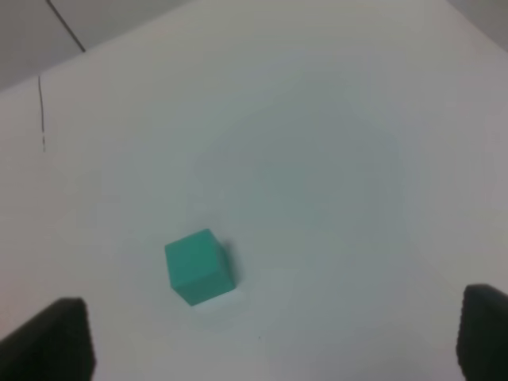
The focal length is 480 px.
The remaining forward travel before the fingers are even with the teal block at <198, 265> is 9.1 in.
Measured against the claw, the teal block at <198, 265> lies left.
